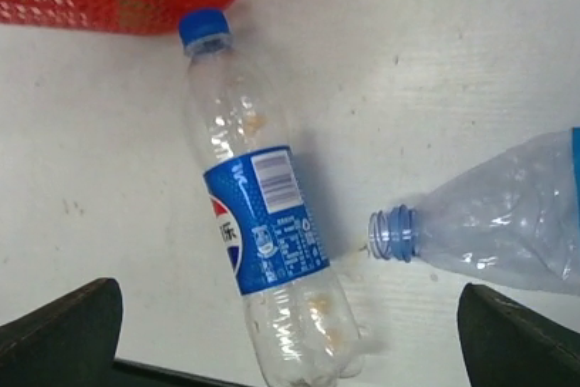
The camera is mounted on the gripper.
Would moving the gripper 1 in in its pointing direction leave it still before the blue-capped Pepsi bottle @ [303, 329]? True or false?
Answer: true
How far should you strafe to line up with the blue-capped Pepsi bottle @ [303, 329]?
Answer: right 0.2 in
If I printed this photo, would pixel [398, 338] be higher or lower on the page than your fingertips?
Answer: lower
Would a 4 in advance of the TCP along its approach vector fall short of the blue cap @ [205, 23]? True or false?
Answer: true
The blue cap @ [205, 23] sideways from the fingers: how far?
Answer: left 2.1 in
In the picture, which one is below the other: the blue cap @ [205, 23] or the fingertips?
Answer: the fingertips
